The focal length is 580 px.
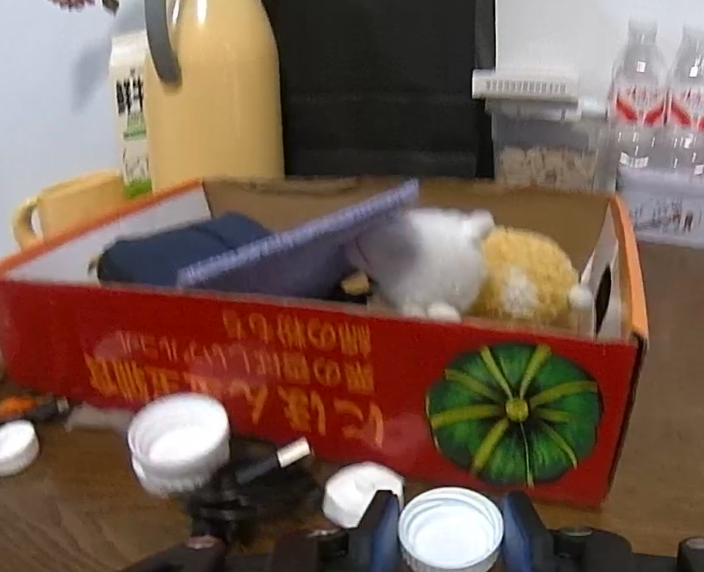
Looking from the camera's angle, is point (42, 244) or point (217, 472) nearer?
point (217, 472)

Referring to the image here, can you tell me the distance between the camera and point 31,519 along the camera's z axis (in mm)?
201

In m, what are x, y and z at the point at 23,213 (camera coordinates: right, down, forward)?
(-0.358, -0.089, 0.548)

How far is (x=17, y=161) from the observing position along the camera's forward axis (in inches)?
39.32

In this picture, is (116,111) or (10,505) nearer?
(10,505)

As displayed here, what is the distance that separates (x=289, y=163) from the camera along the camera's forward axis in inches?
25.77

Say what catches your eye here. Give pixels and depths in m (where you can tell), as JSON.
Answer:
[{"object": "plush toy", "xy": [450, 268], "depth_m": 0.240}, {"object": "white bottle cap", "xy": [450, 535]}, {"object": "black cable", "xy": [249, 492]}, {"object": "red cardboard box", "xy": [311, 353], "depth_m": 0.203}]

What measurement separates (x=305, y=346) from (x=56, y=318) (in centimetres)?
13.9

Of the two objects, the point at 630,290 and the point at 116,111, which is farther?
the point at 116,111

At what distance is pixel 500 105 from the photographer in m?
0.516

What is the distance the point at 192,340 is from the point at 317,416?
0.059m

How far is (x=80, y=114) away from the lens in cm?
89.9

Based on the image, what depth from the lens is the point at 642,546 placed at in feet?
0.539

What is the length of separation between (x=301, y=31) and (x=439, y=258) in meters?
0.471

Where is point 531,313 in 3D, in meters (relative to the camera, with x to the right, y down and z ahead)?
(0.094, 0.013, 0.293)

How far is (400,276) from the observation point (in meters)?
0.246

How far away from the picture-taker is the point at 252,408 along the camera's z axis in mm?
225

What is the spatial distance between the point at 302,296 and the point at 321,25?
1.435 feet
